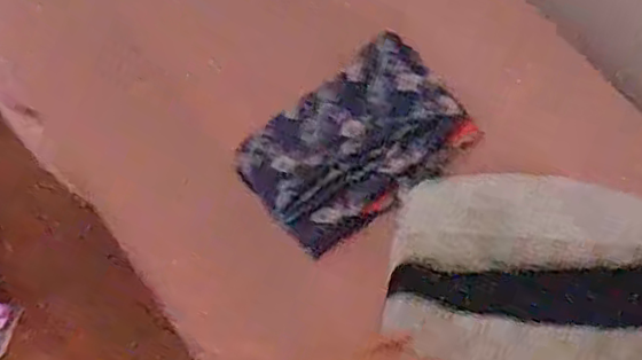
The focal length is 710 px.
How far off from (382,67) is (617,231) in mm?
242

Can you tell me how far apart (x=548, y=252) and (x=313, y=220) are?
0.198 metres

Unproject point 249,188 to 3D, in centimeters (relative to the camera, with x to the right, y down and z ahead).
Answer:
(-6.3, 0.9, 64.0)

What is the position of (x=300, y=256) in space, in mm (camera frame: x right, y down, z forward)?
(-17, 65, 602)

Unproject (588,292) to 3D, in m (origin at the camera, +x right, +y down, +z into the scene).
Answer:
(0.202, 0.085, 0.516)

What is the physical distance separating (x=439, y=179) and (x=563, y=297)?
5.64 inches

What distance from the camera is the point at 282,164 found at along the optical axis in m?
0.638

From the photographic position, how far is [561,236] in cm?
54.3

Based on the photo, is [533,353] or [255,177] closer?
[533,353]

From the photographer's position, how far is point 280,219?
616mm

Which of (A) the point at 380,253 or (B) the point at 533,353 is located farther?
(A) the point at 380,253

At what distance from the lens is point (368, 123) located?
0.627 metres

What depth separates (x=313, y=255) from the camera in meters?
0.601

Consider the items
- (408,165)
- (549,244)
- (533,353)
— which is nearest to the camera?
(533,353)

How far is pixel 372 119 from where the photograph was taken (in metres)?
0.626

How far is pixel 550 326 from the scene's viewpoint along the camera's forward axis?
50.5cm

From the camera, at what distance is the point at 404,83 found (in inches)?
24.48

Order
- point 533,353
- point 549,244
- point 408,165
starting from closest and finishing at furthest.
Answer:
point 533,353 → point 549,244 → point 408,165

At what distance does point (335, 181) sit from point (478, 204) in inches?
4.98

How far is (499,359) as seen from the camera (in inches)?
19.17

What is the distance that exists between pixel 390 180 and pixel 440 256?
8.2cm

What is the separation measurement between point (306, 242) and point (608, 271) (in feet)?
0.805
